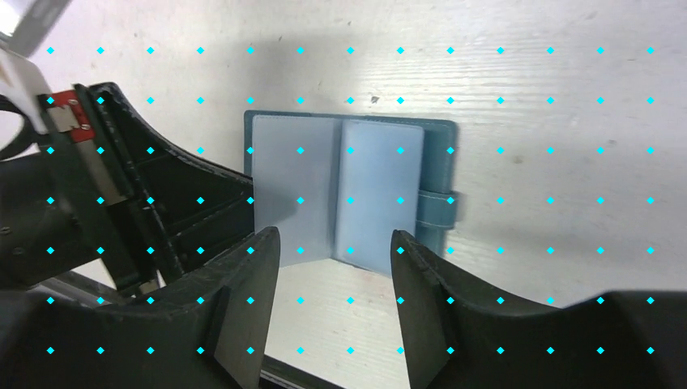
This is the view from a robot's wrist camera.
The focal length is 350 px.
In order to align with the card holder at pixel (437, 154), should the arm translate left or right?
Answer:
right
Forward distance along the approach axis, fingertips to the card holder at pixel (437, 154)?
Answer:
7.2 centimetres
